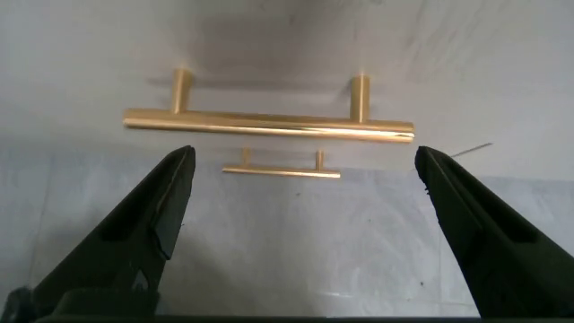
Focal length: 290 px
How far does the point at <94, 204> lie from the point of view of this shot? 57.7cm
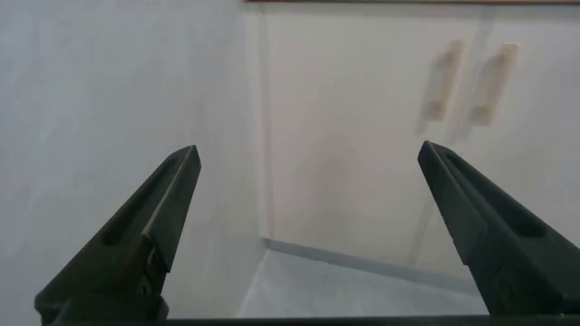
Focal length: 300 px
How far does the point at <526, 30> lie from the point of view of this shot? 48.2cm
